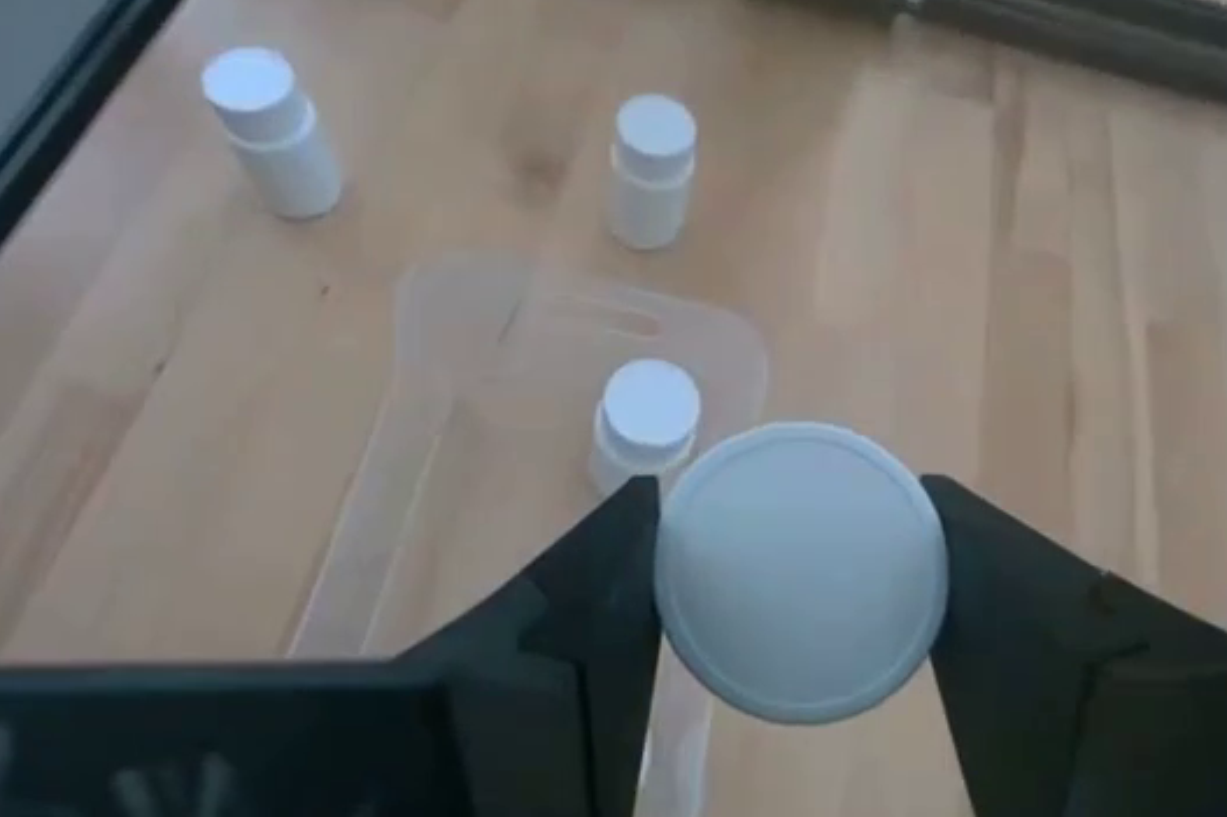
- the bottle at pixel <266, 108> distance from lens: 0.31 m.
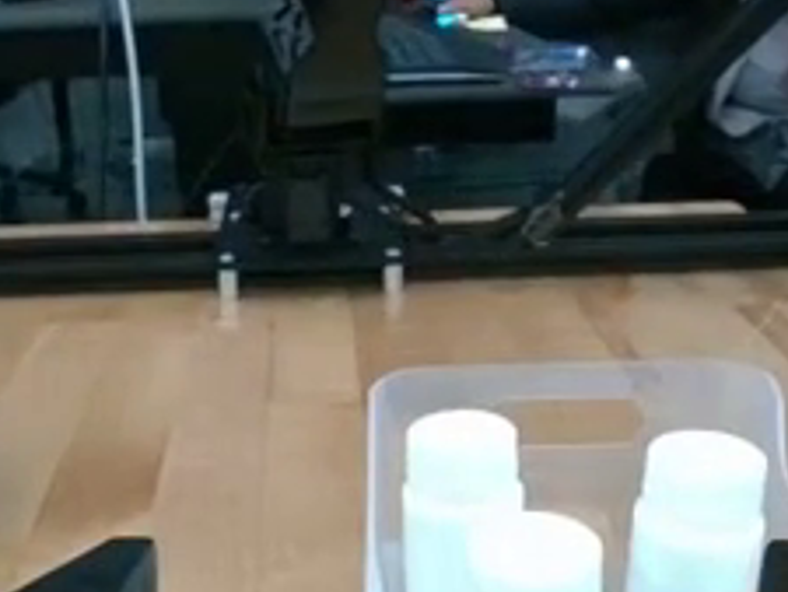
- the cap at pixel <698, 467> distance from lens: 0.35 m.
